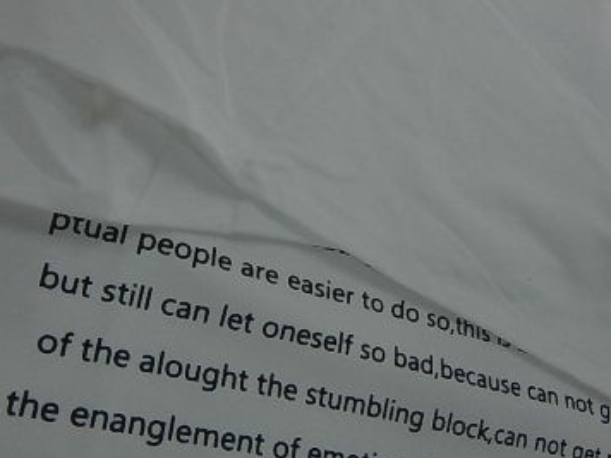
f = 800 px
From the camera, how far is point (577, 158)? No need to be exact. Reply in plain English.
It's roughly 43 centimeters from the lens.

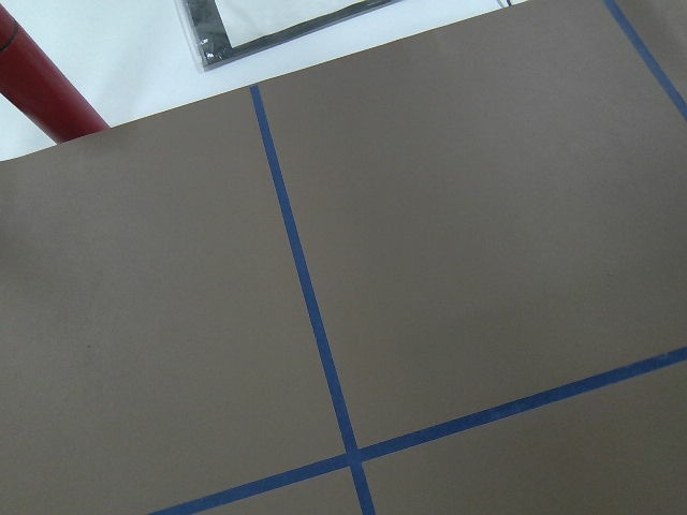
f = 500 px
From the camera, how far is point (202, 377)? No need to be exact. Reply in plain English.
It's roughly 44 centimeters from the lens.

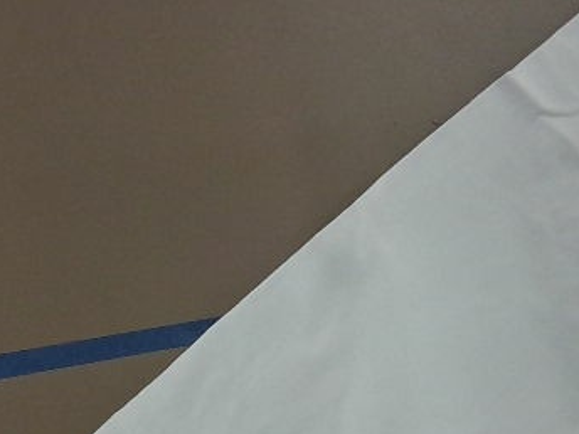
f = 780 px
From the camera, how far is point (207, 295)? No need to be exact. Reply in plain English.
It's roughly 33 centimeters from the lens.

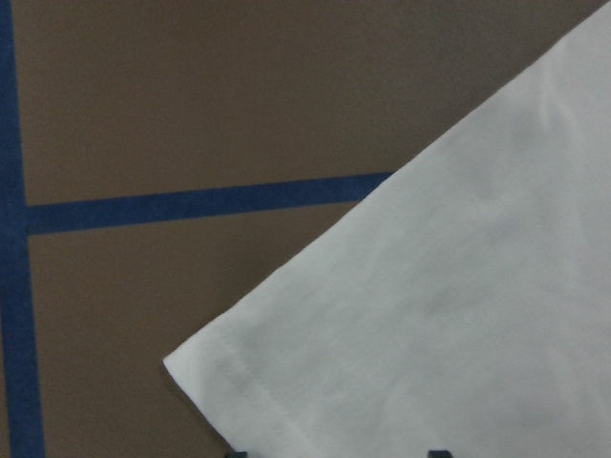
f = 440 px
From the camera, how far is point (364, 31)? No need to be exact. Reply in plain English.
It's roughly 18 centimeters from the lens.

